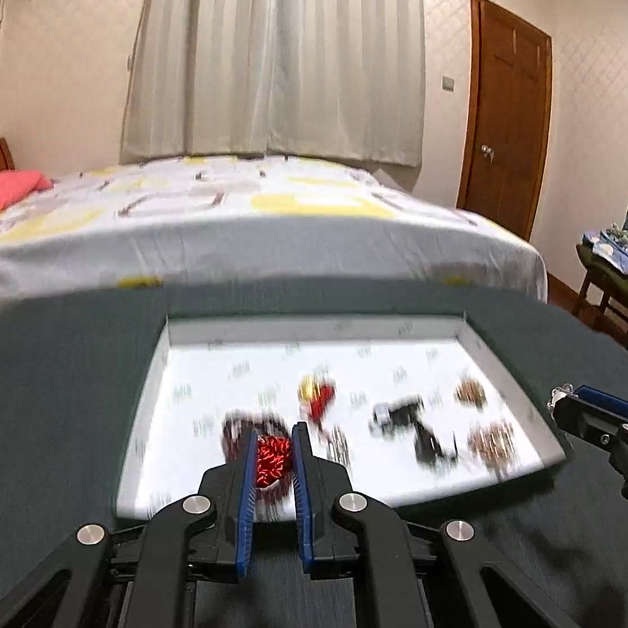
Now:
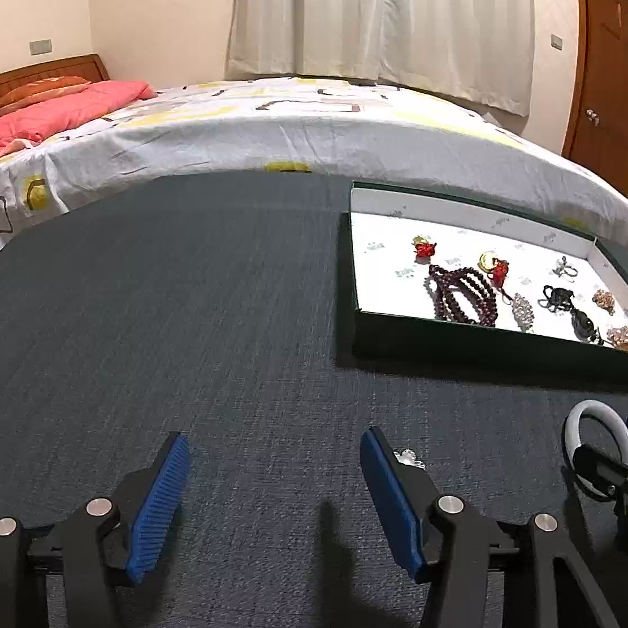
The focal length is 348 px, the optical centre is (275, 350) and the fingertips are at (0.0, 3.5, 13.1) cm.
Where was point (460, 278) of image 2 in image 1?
[264, 423]
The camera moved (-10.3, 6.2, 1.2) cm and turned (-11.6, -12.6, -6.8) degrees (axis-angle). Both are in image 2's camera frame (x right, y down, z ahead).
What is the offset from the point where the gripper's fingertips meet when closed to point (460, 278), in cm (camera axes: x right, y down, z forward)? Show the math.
Match in image 1: (264, 423)
Lens distortion: too large to triangulate
Depth by eye ≈ 24.1 cm
Right of the camera ≈ 14.6 cm
Down from the camera ≈ -5.7 cm
Offset = (right, down, depth) − fingertips = (14.6, -5.7, 24.1) − (0.0, 3.5, 13.1) = (14.6, -9.2, 11.0) cm
Between the fingers? no
